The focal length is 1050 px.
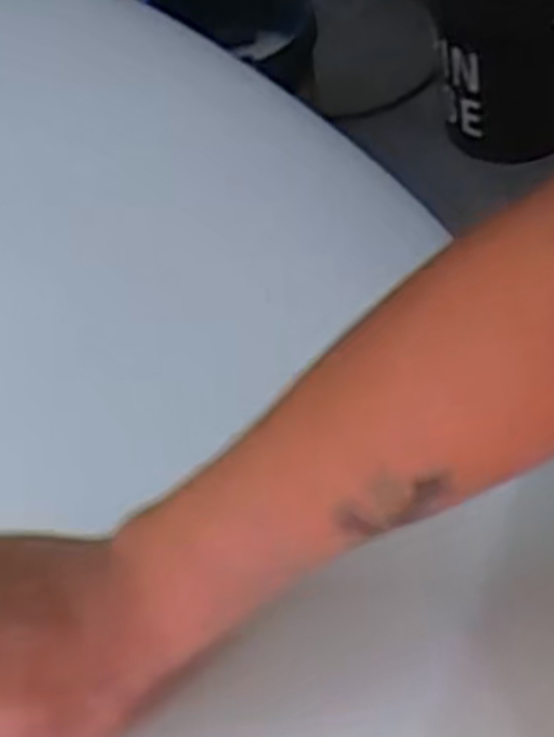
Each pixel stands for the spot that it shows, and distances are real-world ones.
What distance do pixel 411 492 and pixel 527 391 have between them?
61 mm

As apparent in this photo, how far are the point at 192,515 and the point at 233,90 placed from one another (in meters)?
0.94

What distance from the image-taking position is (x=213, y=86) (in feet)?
4.17

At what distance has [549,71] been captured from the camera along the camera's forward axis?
192.6 cm

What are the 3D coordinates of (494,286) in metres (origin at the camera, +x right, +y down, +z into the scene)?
(0.083, -0.031, 0.392)

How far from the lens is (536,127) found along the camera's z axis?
201.2 cm

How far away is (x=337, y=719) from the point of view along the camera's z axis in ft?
1.63

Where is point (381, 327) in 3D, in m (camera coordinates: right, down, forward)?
(0.043, -0.017, 0.421)

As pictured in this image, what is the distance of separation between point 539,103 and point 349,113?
0.38 meters

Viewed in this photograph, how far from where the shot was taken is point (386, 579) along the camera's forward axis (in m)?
0.52

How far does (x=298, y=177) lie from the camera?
1.43m

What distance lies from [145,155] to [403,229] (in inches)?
15.70

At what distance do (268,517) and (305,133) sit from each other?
100.7cm

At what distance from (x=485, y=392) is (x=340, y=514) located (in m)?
0.07

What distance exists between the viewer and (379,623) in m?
0.52

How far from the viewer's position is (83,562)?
0.44m

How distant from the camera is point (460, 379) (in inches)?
15.57

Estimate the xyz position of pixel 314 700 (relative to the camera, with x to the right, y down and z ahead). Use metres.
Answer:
(0.019, 0.156, 0.497)
